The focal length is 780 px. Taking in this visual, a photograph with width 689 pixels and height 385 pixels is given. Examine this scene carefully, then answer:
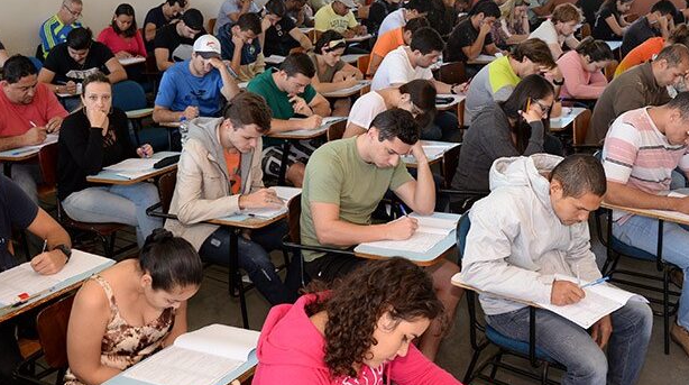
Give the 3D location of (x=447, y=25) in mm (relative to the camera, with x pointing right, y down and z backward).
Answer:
(1318, -2145, -10042)

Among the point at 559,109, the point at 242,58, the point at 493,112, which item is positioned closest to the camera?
the point at 493,112

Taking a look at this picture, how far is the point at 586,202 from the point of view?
9.29ft

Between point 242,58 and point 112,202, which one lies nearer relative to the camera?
point 112,202

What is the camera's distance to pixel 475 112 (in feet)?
18.0

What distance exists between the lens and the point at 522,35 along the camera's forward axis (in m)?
9.70

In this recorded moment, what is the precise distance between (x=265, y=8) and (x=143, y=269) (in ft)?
23.4

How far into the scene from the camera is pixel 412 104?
4440 millimetres

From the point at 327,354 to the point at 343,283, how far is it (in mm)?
177

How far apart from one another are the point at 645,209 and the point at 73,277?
2.57 meters

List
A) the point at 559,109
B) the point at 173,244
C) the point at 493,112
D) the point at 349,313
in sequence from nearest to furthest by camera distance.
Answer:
the point at 349,313 → the point at 173,244 → the point at 493,112 → the point at 559,109

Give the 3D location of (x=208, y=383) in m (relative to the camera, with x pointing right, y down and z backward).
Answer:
(-0.40, 0.56, -2.29)

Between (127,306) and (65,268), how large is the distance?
0.72m

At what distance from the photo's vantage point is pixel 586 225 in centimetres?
317

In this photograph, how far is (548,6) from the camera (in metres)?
11.6

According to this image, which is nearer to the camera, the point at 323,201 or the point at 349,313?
the point at 349,313

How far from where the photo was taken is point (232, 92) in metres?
5.64

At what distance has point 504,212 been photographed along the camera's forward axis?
115 inches

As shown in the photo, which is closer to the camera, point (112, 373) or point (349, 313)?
point (349, 313)

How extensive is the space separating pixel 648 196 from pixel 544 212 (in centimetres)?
98

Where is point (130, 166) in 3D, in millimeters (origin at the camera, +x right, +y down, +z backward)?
(-1214, -146, -4452)

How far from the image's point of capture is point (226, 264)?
3945 millimetres

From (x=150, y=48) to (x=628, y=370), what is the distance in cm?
704
